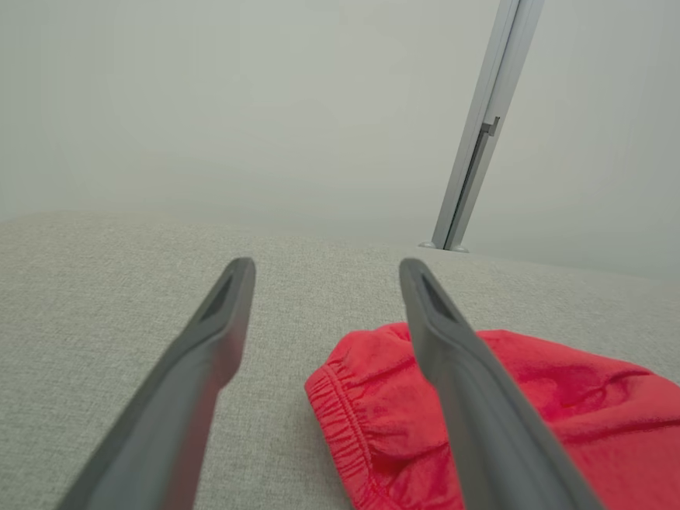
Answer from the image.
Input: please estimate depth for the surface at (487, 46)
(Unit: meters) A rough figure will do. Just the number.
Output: 0.63
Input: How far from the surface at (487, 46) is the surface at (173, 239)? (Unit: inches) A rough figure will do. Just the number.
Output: 23
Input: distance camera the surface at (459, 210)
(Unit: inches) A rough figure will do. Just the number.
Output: 31
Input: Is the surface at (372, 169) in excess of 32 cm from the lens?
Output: Yes
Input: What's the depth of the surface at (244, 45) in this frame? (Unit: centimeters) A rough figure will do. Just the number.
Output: 64
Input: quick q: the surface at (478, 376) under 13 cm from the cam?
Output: Yes
